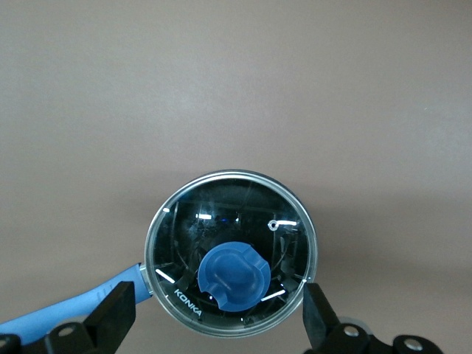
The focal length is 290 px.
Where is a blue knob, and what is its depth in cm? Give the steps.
Position in the image: (232, 276)
Edge pixels: (208, 251), (259, 302)
Size in the image = sqrt((259 - 208)^2 + (302 - 251)^2) = 72 px
Actual size ≈ 6.1 cm
Depth = focal length * actual size / size in the image = 290 * 6.1 / 72 = 24.6 cm
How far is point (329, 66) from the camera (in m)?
0.353
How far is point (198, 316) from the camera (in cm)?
28.4
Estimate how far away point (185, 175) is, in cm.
35.8
